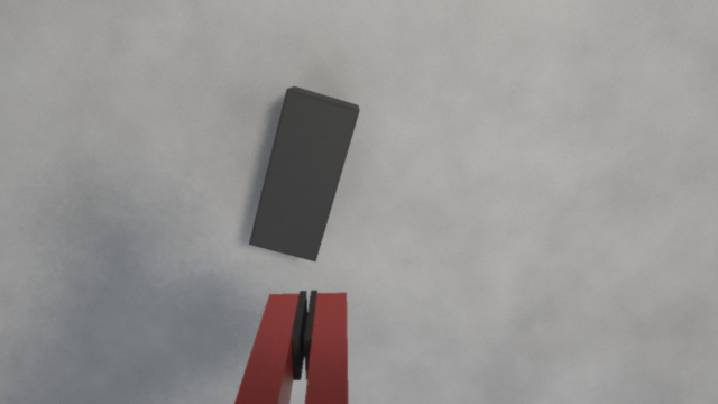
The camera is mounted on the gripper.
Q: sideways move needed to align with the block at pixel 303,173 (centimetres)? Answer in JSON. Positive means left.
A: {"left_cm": 1.0}
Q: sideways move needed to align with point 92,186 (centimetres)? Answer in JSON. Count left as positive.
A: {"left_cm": 12.9}
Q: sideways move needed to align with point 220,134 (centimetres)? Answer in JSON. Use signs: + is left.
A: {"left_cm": 5.7}
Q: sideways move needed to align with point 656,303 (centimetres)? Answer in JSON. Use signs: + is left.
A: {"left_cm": -19.9}
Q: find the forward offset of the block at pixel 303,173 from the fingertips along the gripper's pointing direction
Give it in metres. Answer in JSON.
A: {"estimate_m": 0.104}
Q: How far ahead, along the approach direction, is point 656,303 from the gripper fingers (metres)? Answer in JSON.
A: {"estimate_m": 0.134}
